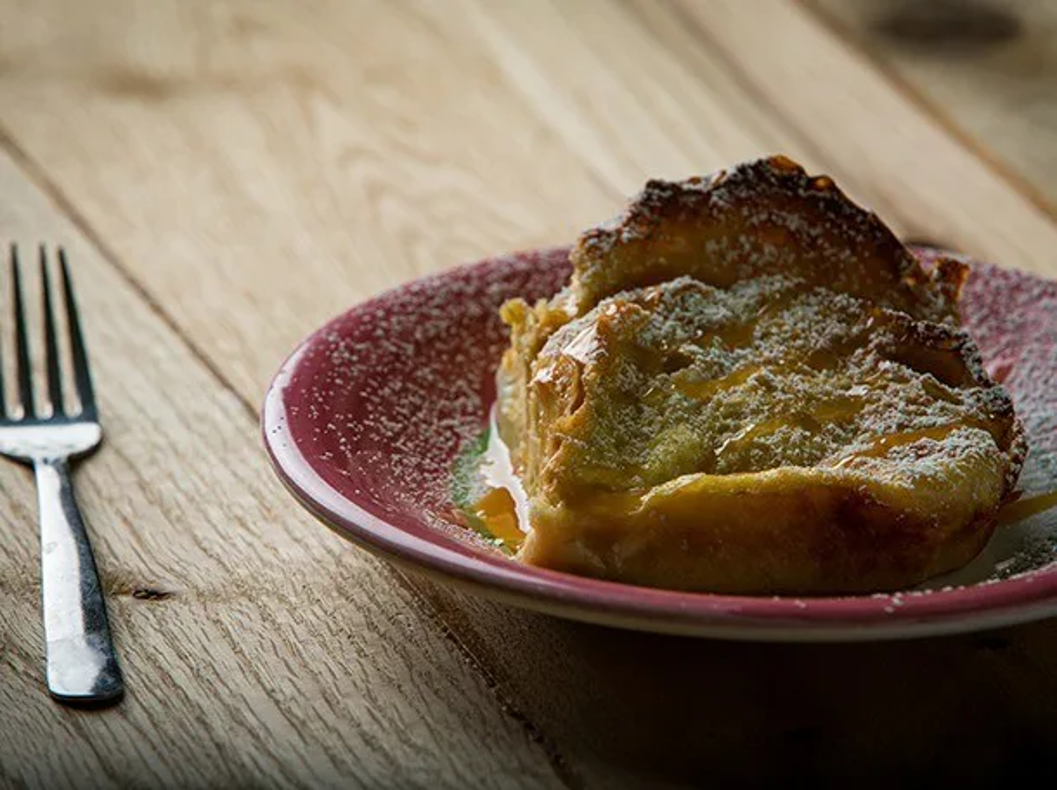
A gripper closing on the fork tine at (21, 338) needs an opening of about 3 millimetres.
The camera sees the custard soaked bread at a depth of 583 millimetres.
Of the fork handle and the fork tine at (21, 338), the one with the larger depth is the fork tine.
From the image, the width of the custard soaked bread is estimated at 117 millimetres.
